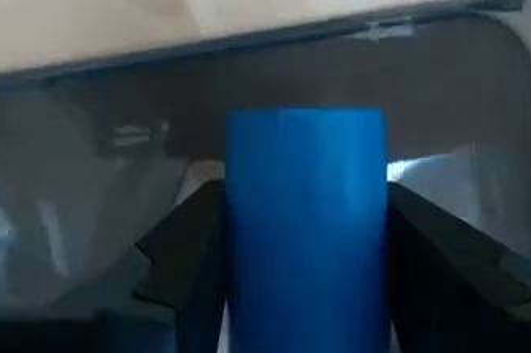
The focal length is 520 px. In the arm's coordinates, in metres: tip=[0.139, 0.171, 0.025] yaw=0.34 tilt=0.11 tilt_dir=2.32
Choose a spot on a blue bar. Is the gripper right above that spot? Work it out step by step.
Blue bar: pixel (306, 154)
Going straight down, the gripper lands at: (303, 199)
Offset right in the picture: about -0.002 m
Offset up in the picture: about 0.016 m
Picture right, in the arm's axes = (cos(yaw), sin(yaw)) = (cos(0.34), sin(0.34)) = (0.943, 0.333)
Picture up, in the arm's axes = (-sin(yaw), cos(yaw)) = (-0.333, 0.943)
Move = offset right * picture right + offset up * picture up = -0.002 * (0.943, 0.333) + 0.016 * (-0.333, 0.943) = (-0.007, 0.014) m
Target = tip + move = (0.139, 0.171) + (-0.007, 0.014) = (0.132, 0.185) m
Distance to move = sqrt((-0.007)^2 + 0.014^2) = 0.016 m
Lined up (within 0.02 m)? 0.016 < 0.02, so yes
